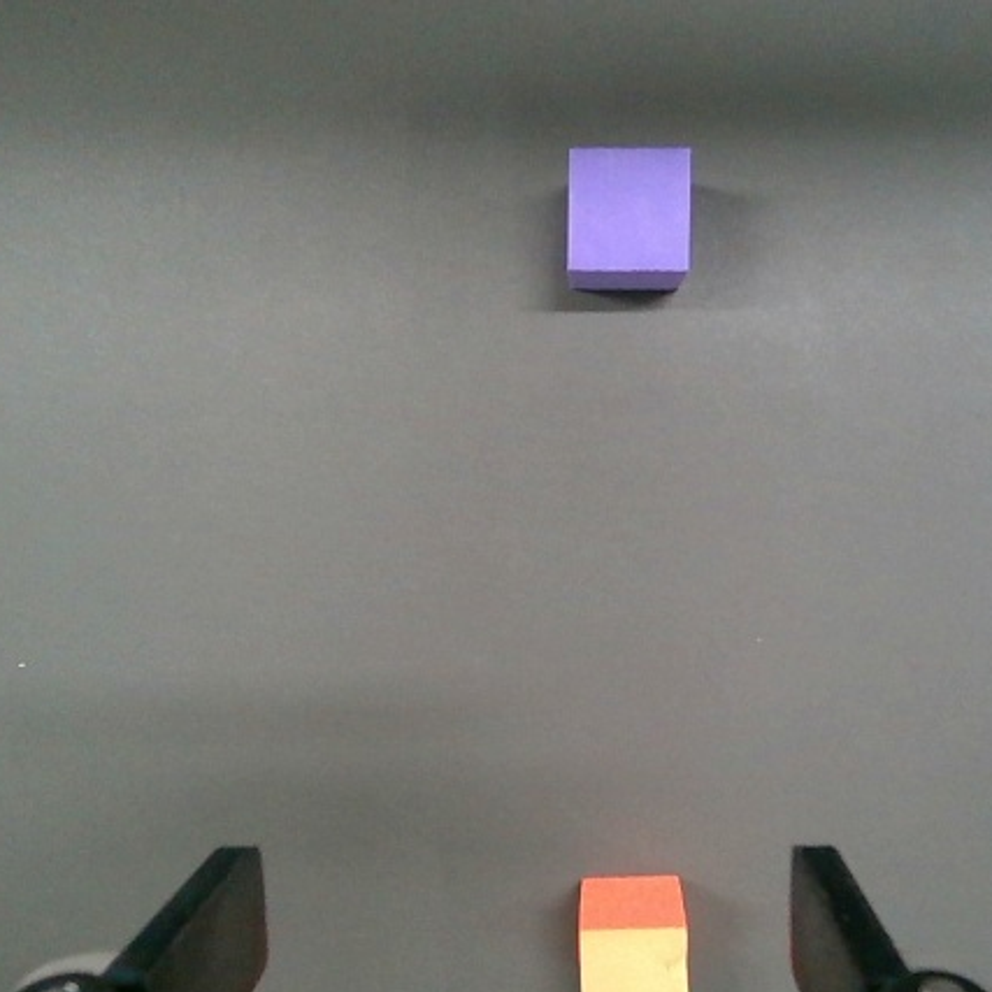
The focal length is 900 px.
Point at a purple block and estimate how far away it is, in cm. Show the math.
Location: (626, 191)
Opposite edges: (628, 149), (628, 289)
Apparent size = 289 - 149 = 140 px
Real size ~ 6.8 cm
Distance = focal length * real size / apparent size = 900 * 6.8 / 140 = 43.7 cm
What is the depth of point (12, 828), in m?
0.57
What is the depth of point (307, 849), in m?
0.56
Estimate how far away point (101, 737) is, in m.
0.56
